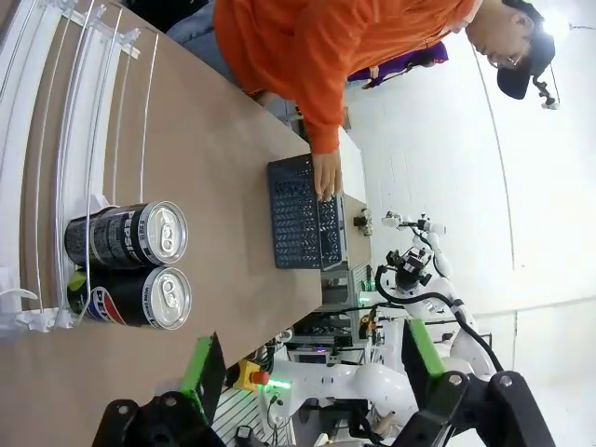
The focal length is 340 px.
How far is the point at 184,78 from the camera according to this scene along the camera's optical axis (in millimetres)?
526

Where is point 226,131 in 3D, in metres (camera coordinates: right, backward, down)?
(-0.163, -0.664, -0.227)

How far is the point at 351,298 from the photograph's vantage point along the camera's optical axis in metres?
2.745

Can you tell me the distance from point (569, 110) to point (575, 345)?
3.242m

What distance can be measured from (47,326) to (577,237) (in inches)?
198.57

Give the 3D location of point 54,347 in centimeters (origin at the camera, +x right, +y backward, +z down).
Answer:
(-26.6, -27.6, 11.4)

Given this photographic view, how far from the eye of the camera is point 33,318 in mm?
256

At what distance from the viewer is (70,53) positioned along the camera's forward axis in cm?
29.4

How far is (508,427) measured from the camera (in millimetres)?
77

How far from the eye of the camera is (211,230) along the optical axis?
597 millimetres

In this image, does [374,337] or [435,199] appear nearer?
[374,337]

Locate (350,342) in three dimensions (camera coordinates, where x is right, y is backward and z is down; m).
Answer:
(0.408, -2.890, 0.903)

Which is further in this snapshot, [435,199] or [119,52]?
[435,199]

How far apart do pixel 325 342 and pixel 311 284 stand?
2.006m

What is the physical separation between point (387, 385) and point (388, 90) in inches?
171.74

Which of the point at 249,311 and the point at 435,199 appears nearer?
the point at 249,311

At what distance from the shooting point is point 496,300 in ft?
12.817

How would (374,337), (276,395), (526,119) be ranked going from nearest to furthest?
(276,395), (374,337), (526,119)

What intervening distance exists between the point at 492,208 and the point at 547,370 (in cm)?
242.8

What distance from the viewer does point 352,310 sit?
2.717 metres

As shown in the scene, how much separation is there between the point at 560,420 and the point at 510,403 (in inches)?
197.77

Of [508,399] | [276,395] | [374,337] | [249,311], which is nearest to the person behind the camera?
[508,399]

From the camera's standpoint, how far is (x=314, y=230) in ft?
2.690
